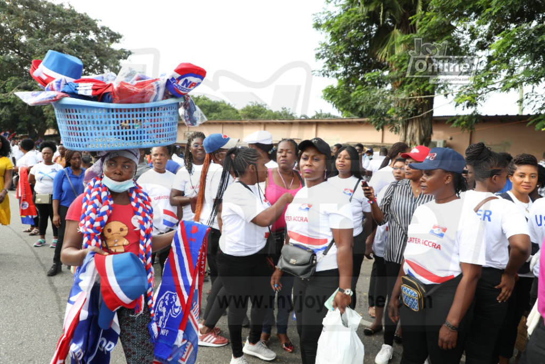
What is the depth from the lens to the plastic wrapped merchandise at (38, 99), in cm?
203.3
